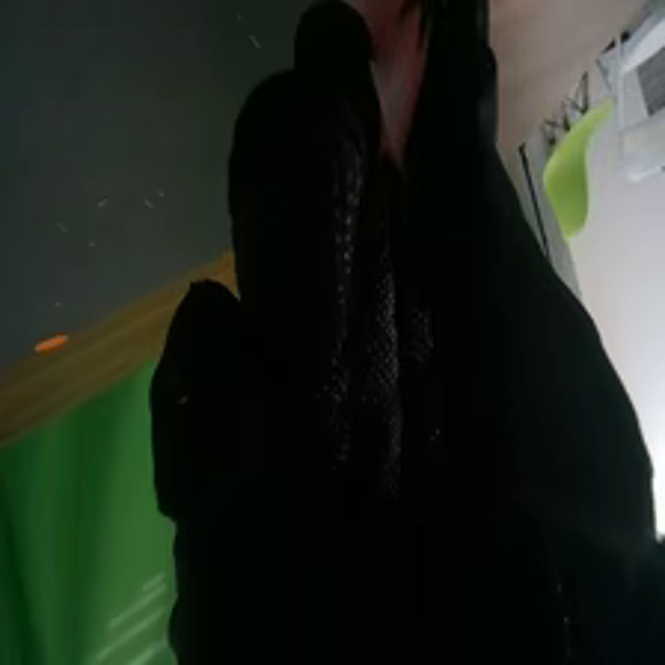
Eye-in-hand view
Prompt: When you look at this picture and think about how far things are from the camera, which would you say is nearer, the point at (75, 212) or the point at (60, 123)?
Response: The point at (60, 123).

Prompt: Which object lies further away from the lens, the point at (158, 66) or the point at (158, 271)?
Response: The point at (158, 271).

Prompt: how about the point at (37, 87), is it farther than 0.2 m from the camera
Response: No.

Prompt: distance camera the point at (46, 366)
Response: Roughly 0.260 m.

Prompt: Tell me how far it is between the point at (158, 66) and the point at (60, 123).
Response: Roughly 0.039 m.

Prompt: From the camera, how far is the point at (135, 262)?
Response: Roughly 0.218 m.

